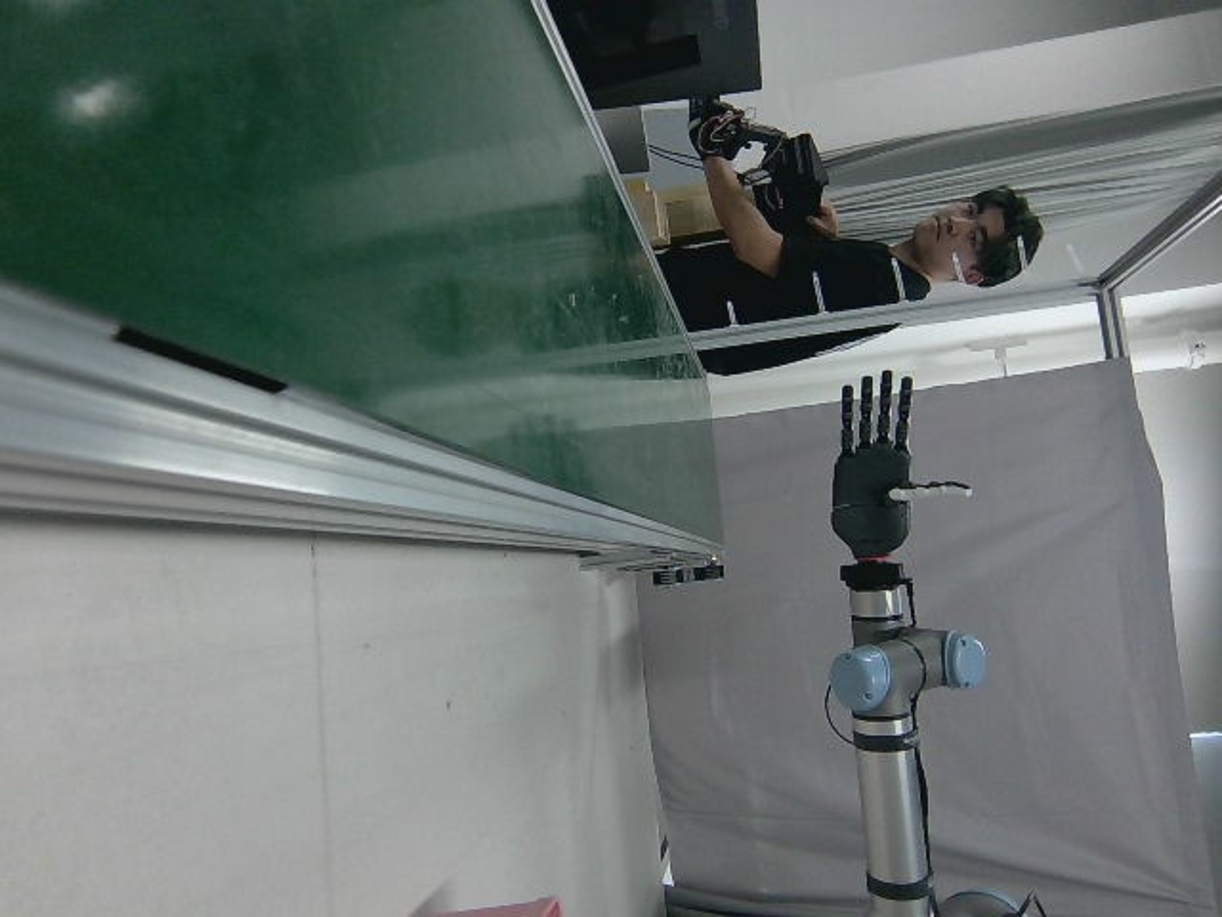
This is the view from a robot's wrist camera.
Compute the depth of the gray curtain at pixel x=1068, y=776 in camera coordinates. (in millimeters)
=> 1520 millimeters
